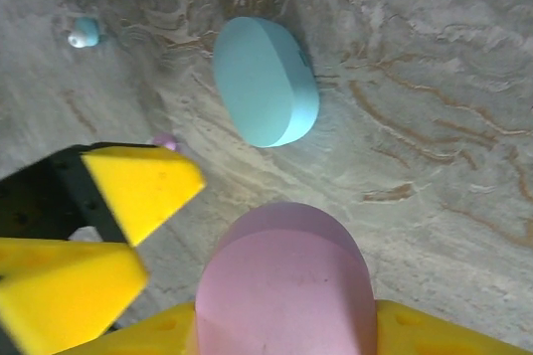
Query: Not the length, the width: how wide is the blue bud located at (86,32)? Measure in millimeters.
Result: Around 18mm.
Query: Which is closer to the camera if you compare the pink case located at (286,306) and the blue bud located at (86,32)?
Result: The pink case.
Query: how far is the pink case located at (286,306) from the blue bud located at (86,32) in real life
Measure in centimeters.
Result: Around 28.9cm.
